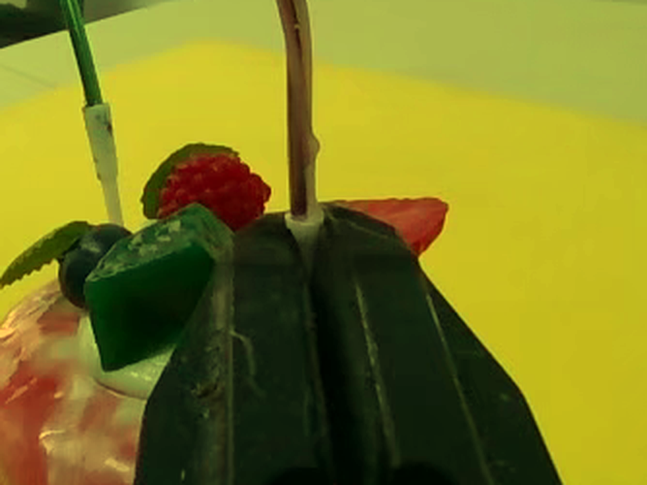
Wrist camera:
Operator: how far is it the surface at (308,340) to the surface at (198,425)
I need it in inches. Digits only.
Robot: 0.5
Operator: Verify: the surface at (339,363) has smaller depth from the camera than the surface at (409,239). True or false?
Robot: true
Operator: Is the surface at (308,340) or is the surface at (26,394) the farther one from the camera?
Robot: surface at (26,394)
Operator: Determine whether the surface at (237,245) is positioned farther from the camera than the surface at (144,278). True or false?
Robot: false
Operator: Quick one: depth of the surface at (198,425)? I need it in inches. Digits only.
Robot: 2.5
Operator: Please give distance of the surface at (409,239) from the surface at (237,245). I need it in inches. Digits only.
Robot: 1.6
